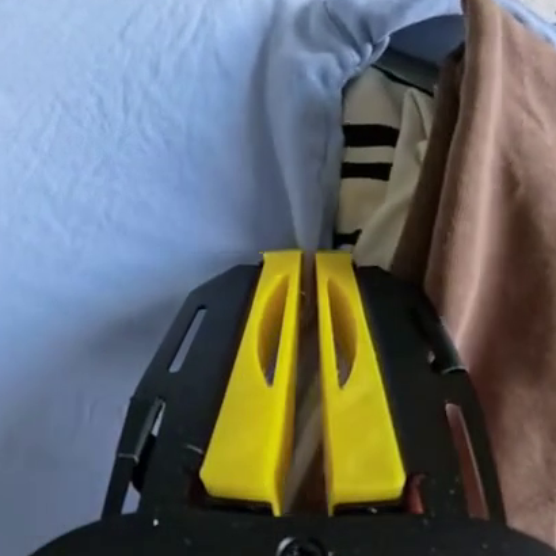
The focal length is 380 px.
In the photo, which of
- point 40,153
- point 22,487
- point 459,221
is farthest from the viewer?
point 40,153

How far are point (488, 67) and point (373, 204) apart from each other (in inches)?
5.03

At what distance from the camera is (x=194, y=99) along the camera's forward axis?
1.018 ft

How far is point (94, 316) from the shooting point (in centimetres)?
26.4

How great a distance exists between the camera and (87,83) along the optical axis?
310mm

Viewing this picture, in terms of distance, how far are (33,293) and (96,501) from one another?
161 millimetres

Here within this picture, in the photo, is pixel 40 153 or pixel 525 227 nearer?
pixel 525 227

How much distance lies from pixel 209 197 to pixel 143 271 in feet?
0.251

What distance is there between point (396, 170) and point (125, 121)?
23.2 centimetres

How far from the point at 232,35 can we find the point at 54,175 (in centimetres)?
21.4

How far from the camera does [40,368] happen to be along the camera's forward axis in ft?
0.824

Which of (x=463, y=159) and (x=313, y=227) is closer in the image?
(x=463, y=159)

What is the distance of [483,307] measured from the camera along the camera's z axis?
188mm

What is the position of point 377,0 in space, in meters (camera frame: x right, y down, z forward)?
(0.081, -0.234, 0.263)

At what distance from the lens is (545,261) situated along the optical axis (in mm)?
183

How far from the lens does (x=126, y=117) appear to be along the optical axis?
11.91 inches

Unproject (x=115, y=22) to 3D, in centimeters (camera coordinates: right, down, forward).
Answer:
(-17.7, -26.7, 33.1)

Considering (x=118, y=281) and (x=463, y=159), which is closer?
(x=463, y=159)

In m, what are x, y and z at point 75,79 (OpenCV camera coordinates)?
(-0.199, -0.188, 0.310)

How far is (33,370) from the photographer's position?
25.0 cm

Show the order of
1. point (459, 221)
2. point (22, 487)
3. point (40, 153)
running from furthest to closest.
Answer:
point (40, 153), point (22, 487), point (459, 221)

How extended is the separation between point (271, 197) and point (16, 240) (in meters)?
0.213

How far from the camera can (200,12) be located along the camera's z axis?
33.6 centimetres
